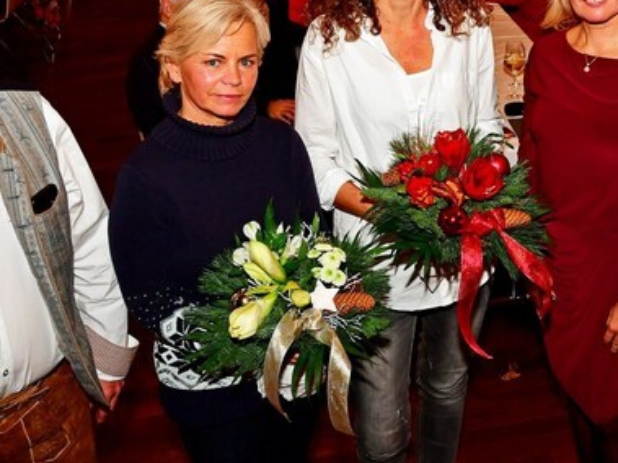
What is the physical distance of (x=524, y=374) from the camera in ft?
14.3

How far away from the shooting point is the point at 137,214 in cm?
261

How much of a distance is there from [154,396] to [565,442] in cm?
158

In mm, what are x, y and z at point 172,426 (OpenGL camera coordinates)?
(-495, -713, -4277)

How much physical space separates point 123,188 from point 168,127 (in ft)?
0.58

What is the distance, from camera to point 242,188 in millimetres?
2677

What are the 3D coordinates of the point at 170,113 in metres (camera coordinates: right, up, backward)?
(-0.32, 0.28, -2.68)

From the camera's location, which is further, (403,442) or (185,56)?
(403,442)

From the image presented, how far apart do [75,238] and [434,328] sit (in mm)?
1015

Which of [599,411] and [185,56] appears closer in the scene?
[185,56]

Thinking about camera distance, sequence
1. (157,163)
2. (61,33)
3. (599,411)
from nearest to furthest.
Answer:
(157,163), (599,411), (61,33)

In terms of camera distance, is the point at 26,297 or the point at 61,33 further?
the point at 61,33

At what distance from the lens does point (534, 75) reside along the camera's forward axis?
3.00 metres

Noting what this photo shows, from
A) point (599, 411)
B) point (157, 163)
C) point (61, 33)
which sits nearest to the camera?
point (157, 163)

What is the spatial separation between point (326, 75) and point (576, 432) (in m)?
1.27

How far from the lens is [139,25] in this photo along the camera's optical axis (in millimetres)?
8989

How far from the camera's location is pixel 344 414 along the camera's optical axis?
2.62 metres

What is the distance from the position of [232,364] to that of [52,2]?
277 inches

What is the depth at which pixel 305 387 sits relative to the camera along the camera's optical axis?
2.62 meters

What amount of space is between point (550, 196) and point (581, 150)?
0.55 ft

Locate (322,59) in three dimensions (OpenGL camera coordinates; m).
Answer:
(0.03, 0.45, -2.96)

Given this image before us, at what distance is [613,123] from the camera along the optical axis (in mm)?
2800

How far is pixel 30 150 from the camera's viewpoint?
2586mm
